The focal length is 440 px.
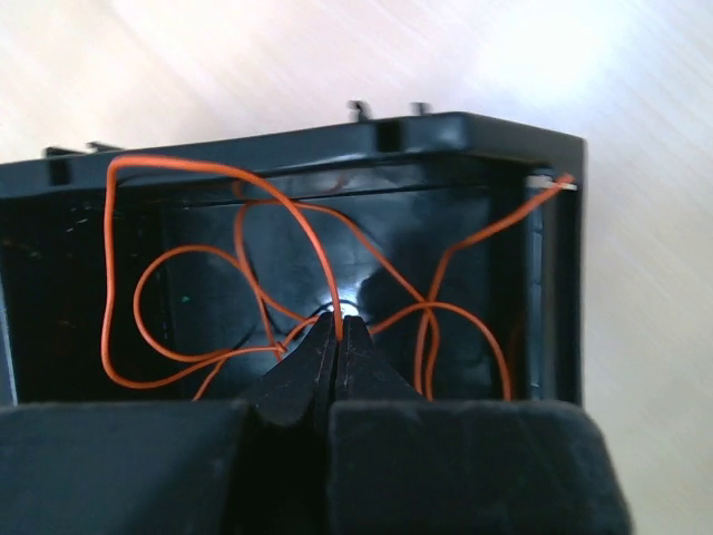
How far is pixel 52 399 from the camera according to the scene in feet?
0.488

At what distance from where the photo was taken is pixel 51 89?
196 millimetres

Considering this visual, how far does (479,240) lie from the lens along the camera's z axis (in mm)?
161

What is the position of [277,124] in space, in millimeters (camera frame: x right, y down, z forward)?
(-34, -62, 179)

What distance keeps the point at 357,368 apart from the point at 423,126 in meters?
0.055

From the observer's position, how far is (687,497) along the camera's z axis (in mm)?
169

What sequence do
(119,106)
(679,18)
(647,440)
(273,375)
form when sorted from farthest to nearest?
(119,106)
(647,440)
(679,18)
(273,375)

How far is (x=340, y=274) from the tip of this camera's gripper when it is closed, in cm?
3.1

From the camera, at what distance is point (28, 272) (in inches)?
5.51

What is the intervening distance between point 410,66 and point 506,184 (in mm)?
61

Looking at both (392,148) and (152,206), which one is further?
(152,206)

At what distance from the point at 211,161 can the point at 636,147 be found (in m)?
0.147

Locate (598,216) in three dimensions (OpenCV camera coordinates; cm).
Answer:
(8.9, -2.1, 16.2)

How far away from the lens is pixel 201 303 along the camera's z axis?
19.0cm

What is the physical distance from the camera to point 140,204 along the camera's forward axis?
0.535ft

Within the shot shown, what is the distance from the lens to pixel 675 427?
16.7 cm

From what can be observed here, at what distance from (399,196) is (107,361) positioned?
0.413 ft

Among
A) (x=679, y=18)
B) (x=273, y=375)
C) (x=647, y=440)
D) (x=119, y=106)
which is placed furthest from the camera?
(x=119, y=106)

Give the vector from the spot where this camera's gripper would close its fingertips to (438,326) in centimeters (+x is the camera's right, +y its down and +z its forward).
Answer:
(3.7, 0.4, 2.1)

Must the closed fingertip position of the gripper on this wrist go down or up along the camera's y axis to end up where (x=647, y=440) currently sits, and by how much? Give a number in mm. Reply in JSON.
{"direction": "down", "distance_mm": 49}

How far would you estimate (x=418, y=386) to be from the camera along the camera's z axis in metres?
0.176

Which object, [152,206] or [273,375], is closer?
[273,375]

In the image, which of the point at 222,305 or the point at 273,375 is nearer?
the point at 273,375

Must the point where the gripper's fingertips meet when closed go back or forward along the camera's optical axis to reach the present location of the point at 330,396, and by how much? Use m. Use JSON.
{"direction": "back", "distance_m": 0.068}

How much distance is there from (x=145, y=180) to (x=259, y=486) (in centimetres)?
9.8

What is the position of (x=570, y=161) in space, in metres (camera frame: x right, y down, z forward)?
(0.062, -0.033, 0.127)

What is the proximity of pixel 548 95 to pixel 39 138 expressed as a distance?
0.730 ft
